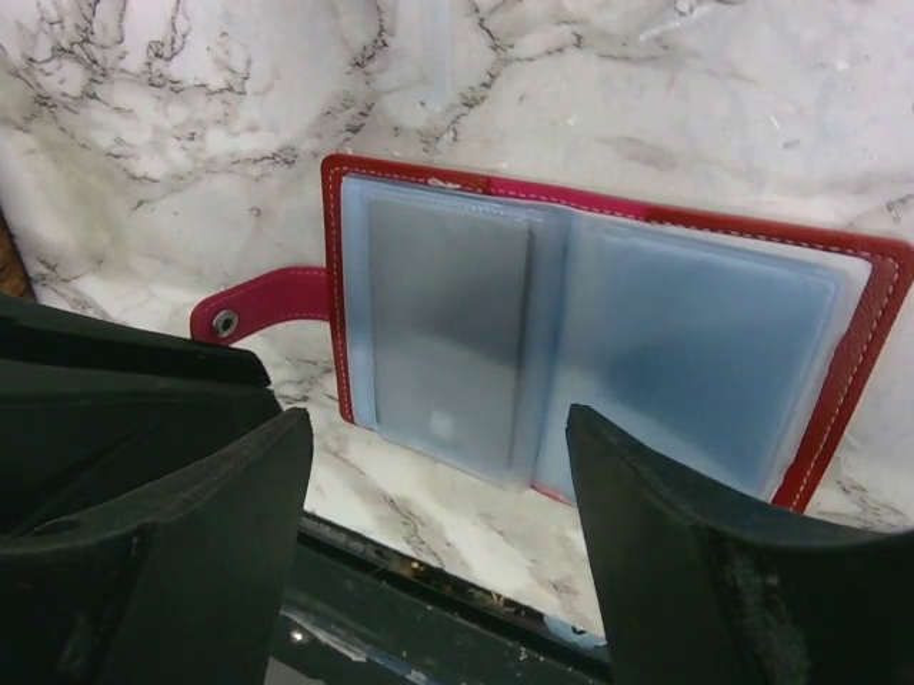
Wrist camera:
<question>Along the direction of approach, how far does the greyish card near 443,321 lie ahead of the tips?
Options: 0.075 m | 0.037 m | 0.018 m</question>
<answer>0.037 m</answer>
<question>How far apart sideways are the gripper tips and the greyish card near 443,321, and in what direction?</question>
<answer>0.001 m to the right</answer>
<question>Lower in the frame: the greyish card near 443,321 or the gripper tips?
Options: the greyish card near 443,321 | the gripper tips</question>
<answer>the gripper tips</answer>
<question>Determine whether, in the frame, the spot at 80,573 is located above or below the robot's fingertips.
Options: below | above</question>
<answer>below</answer>
